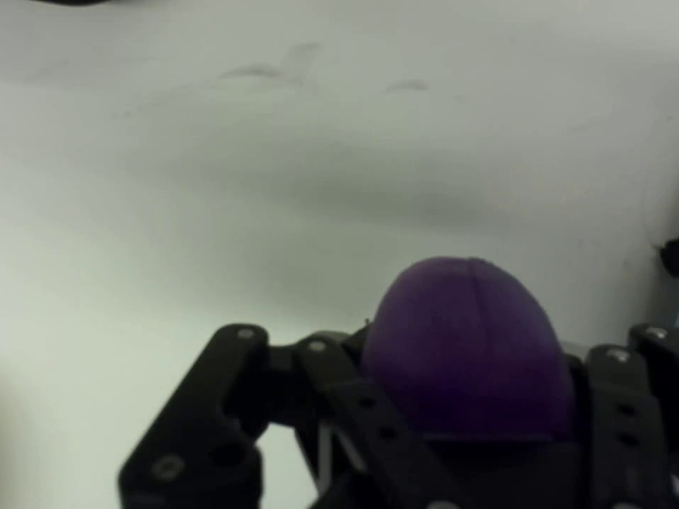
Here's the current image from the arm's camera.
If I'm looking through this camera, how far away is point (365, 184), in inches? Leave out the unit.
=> 9.1
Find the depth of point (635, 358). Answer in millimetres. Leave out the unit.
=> 123
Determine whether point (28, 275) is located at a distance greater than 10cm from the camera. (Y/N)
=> Y
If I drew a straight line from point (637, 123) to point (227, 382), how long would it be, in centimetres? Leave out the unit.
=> 22.4
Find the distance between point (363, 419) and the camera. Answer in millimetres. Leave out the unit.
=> 94
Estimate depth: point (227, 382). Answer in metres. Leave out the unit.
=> 0.109
